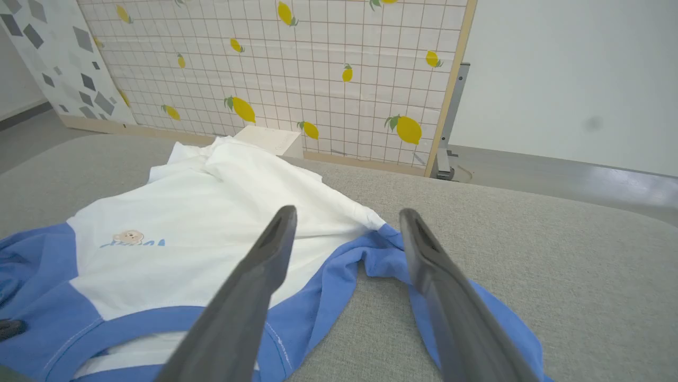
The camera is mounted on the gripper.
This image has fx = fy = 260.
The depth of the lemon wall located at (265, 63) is 80.6cm.
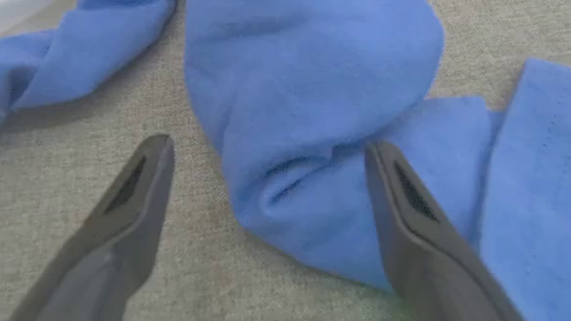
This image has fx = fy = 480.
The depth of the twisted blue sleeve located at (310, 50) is 10.1cm.
